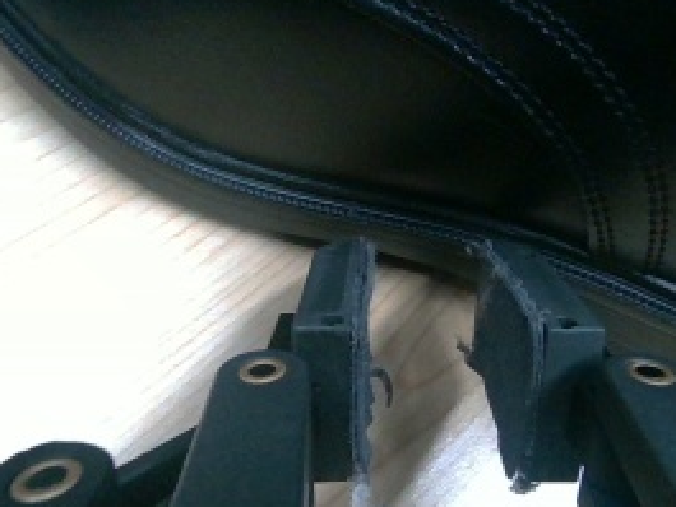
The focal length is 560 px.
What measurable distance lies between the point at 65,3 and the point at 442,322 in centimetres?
9.6

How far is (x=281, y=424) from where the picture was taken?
63 mm

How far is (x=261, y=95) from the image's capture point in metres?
0.104

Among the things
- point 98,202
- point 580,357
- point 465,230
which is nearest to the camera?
point 580,357

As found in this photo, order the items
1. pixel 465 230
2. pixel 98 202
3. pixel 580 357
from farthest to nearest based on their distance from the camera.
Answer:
pixel 98 202 > pixel 465 230 > pixel 580 357

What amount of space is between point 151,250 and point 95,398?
0.034 m

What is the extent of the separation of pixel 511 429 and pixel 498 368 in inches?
0.40

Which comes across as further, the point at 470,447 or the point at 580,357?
the point at 470,447

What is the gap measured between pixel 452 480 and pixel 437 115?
0.071 metres

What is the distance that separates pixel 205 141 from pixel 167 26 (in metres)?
0.024

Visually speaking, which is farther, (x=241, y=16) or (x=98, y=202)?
(x=98, y=202)

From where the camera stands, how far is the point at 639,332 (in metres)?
0.096

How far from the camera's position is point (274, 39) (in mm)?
101

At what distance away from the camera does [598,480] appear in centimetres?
7.1

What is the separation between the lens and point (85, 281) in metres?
0.121

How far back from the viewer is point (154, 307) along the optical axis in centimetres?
12.0

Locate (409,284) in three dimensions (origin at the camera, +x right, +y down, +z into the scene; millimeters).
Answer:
(16, 7, 123)

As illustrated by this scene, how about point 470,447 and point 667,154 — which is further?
point 470,447

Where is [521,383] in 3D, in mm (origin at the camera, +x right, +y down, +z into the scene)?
(27, 19, 78)

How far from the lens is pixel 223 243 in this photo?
0.129 metres

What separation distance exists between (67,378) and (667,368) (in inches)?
4.12

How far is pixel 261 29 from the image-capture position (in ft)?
0.328

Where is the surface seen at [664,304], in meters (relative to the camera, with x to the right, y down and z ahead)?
(0.056, 0.009, 0.092)
